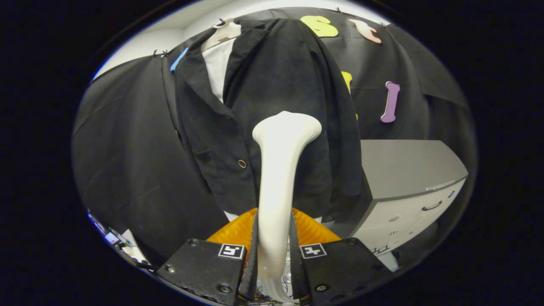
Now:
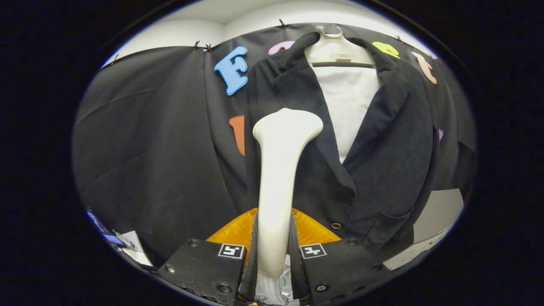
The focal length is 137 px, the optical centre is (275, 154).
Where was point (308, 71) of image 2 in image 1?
[198, 55]
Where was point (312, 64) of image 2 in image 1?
[203, 50]
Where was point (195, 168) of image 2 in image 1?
[164, 156]
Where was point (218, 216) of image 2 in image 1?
[194, 201]
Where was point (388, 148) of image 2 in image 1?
[253, 81]
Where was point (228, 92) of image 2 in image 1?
hidden
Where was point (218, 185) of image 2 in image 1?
[187, 170]
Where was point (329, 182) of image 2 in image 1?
[218, 123]
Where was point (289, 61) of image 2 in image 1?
[188, 54]
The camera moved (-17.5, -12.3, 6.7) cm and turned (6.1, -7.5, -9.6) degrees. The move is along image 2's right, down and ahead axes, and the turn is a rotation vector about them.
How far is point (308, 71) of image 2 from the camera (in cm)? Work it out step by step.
Match in image 1: (198, 55)
Lens distortion: too large to triangulate
Depth by eye ≈ 19.2 cm
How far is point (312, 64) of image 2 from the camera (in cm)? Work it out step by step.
Match in image 1: (203, 50)
Lens distortion: too large to triangulate
Depth by eye ≈ 19.8 cm
